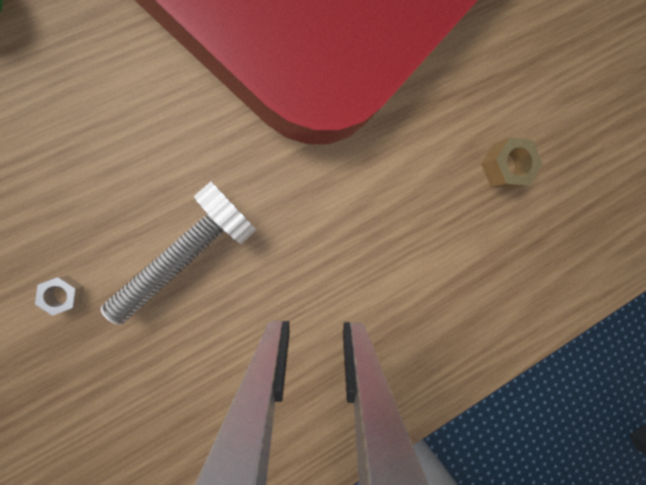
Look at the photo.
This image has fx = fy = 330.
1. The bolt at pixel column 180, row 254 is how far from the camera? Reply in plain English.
18.8 cm.
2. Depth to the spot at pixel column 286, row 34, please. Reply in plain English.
21.6 cm from the camera.
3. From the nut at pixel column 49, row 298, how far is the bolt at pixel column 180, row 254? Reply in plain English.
Looks like 8.5 cm.
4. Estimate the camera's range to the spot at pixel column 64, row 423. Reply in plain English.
20.3 cm from the camera.
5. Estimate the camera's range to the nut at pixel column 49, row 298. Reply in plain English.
Approximately 19.6 cm.
